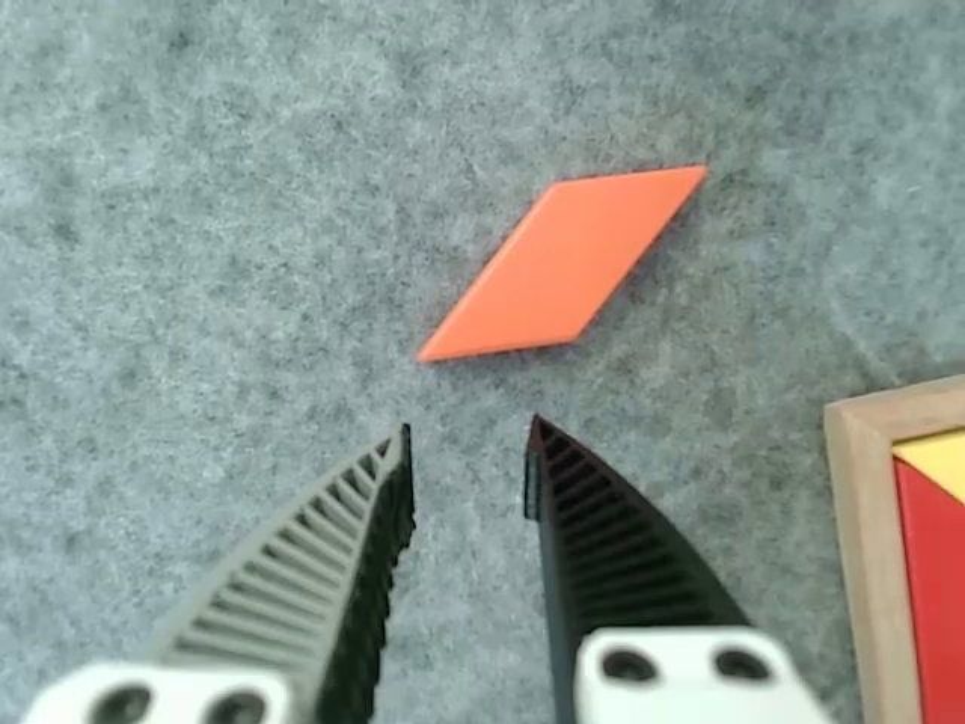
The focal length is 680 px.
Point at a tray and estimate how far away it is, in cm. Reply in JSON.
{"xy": [855, 513], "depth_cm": 16.2}
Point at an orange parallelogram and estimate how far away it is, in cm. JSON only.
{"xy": [561, 264], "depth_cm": 14.9}
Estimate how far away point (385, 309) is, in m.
0.156
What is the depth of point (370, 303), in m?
0.155
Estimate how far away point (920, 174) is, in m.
0.159
